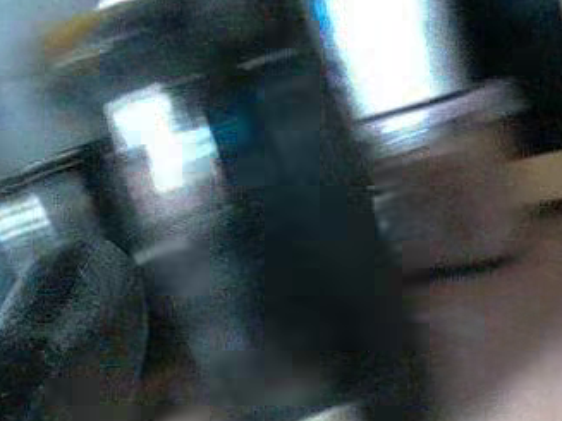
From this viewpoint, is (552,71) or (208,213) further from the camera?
(552,71)

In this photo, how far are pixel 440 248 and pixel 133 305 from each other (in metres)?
0.511

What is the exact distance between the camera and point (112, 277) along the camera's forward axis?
3.57 inches

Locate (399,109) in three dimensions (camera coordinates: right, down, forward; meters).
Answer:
(0.098, -0.083, 0.576)

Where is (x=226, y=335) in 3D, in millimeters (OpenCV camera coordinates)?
(-27, 63, 348)

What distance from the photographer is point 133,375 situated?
9.2cm

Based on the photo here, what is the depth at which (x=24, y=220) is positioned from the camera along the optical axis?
38.9 centimetres

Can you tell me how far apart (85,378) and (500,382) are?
1.184 ft

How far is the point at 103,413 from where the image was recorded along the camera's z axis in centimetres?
8.1

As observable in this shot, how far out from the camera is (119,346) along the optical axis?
0.087 metres

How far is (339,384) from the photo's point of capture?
353 millimetres

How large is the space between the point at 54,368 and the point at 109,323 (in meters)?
0.015

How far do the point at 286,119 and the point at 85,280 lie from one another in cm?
27.2

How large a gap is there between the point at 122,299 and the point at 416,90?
20.01 inches

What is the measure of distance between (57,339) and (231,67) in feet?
0.906

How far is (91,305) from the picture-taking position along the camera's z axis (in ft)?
0.270

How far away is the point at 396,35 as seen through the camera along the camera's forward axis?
56.2 cm

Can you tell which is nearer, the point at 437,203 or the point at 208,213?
the point at 208,213

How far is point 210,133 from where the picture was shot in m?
0.336

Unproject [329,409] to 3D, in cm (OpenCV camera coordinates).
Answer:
(2.5, 10.3, 35.2)
